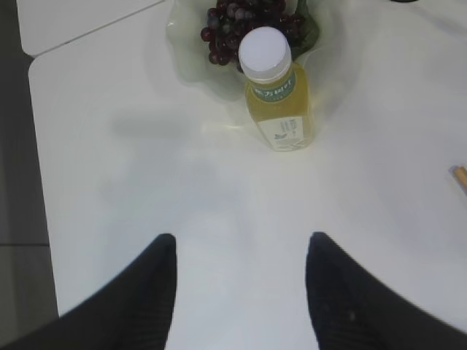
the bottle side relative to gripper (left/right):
right
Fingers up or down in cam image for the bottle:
up
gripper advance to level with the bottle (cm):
21
